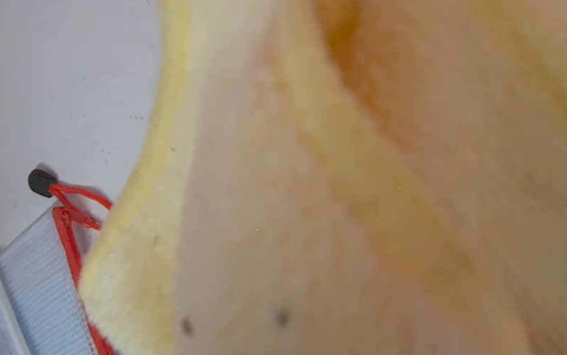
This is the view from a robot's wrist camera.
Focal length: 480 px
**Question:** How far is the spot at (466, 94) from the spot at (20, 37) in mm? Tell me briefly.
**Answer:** I'd say 361 mm.

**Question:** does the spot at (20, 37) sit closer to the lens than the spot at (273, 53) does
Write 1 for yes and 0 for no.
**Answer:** 0

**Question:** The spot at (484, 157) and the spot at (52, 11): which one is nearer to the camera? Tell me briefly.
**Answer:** That would be the spot at (484, 157).

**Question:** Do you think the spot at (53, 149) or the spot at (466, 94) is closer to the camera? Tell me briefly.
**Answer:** It's the spot at (466, 94).

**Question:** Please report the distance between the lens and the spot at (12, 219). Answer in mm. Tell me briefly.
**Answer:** Depth: 342 mm.

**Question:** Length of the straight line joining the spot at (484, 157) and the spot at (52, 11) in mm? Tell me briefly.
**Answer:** Around 340 mm.

